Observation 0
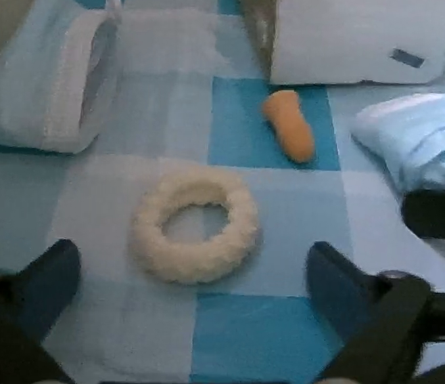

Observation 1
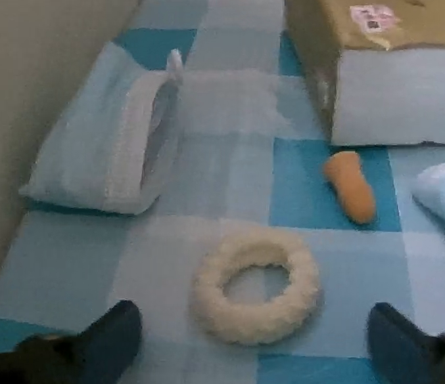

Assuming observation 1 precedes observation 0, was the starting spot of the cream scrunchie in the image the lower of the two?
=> Yes
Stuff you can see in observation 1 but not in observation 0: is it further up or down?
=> Up
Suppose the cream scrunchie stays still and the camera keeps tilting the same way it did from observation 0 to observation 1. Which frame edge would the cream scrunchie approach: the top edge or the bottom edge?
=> The bottom edge
